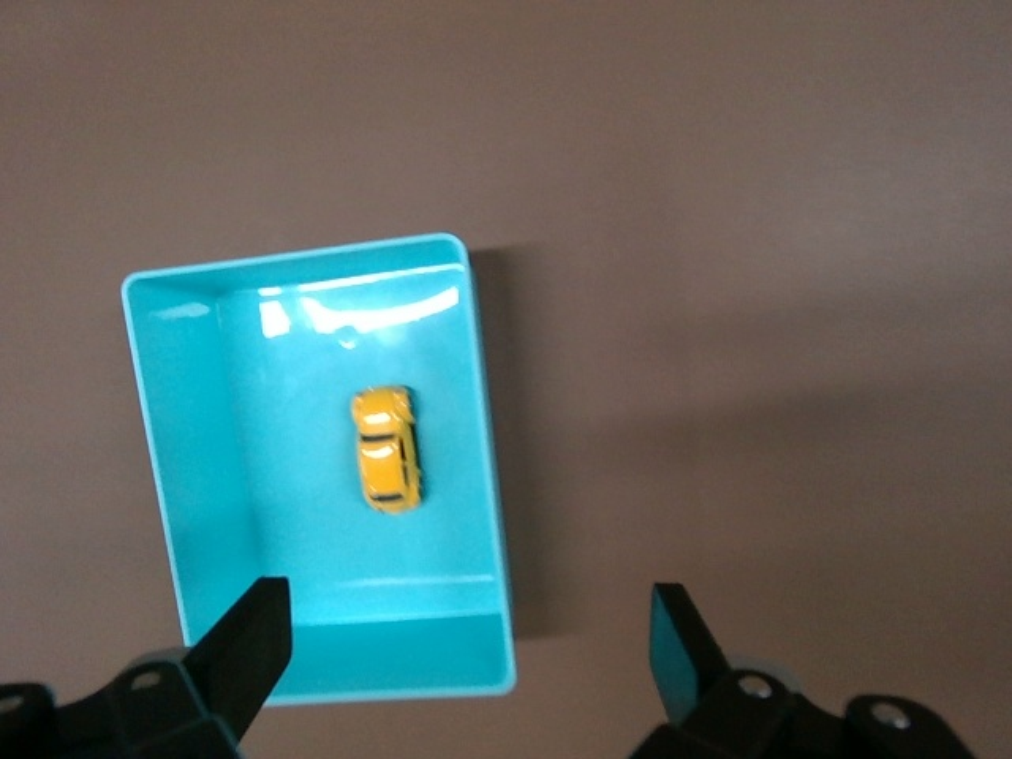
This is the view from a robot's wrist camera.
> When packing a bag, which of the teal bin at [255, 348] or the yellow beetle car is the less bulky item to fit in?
the yellow beetle car
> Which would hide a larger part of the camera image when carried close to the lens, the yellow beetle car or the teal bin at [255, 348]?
the teal bin
